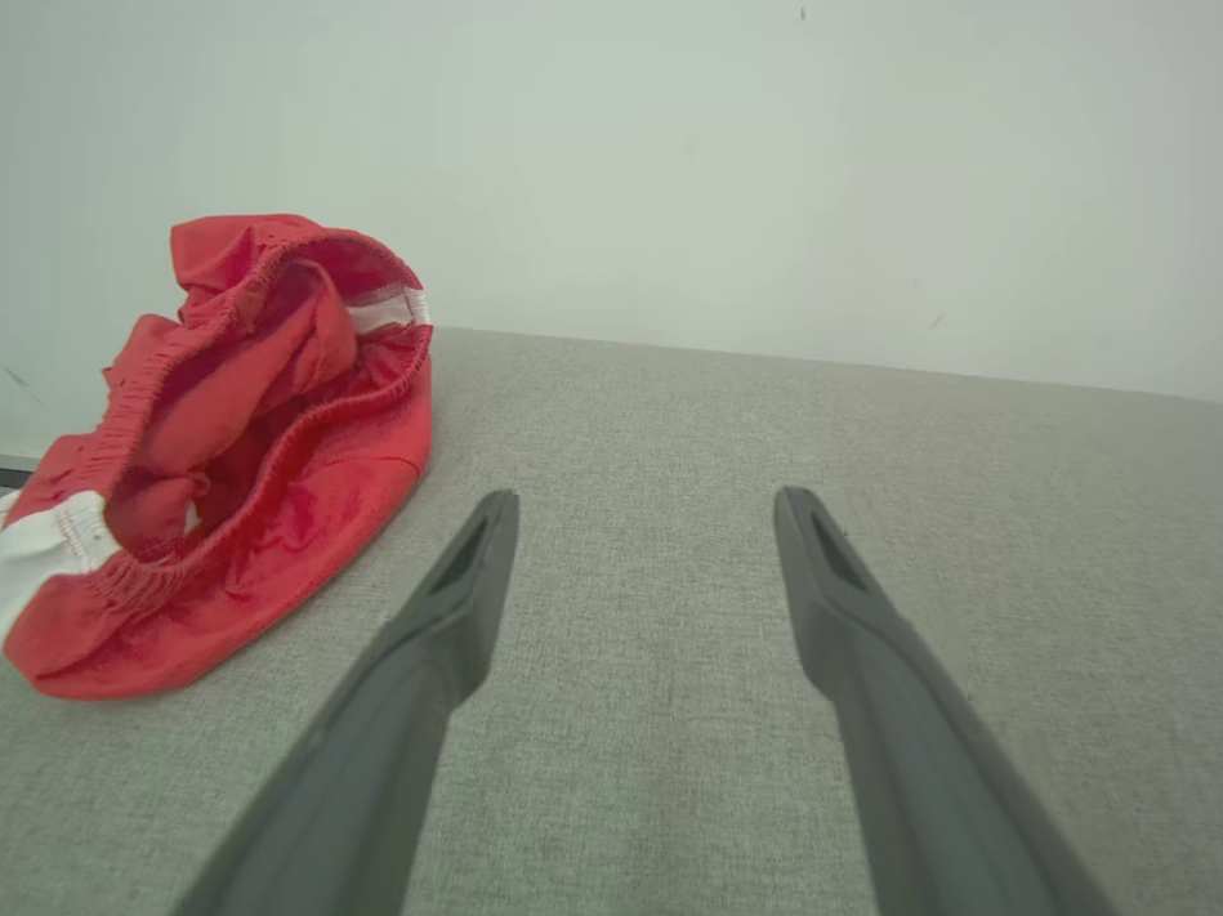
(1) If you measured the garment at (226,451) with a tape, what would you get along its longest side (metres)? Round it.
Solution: 0.20m
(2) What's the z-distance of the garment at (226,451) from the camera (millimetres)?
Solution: 247mm
